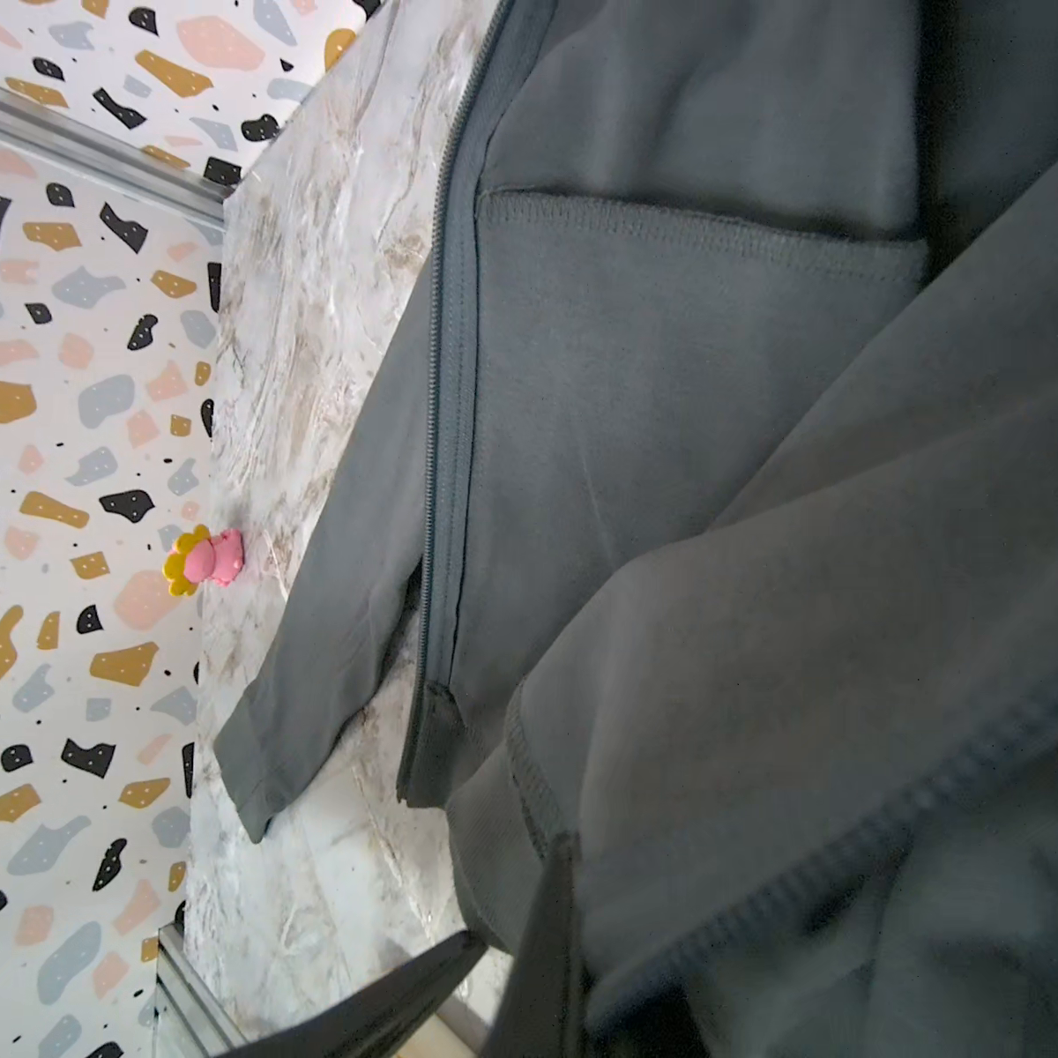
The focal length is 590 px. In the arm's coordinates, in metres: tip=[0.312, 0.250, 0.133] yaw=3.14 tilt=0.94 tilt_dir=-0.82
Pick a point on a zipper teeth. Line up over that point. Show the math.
Zipper teeth: pixel (459, 119)
Going straight down, the gripper lands at: (845, 750)
Gap right in the image ≈ -0.071 m
Gap up in the image ≈ 0.182 m
Image right, in the arm's axes = (cos(yaw), sin(yaw)) = (cos(3.14), sin(3.14)) = (-1.000, 0.002)
Image up, in the arm's axes = (-sin(yaw), cos(yaw)) = (-0.002, -1.000)
Move = gap right * image right + gap up * image up = -0.071 * (-1.000, 0.002) + 0.182 * (-0.002, -1.000) = (0.071, -0.182) m
Target = tip + move = (0.312, 0.250) + (0.071, -0.182) = (0.383, 0.068) m
Length of the move = sqrt(0.071^2 + (-0.182)^2) = 0.195 m
Lined up before moving (within 0.02 m)? 0.195 >= 0.02, so no
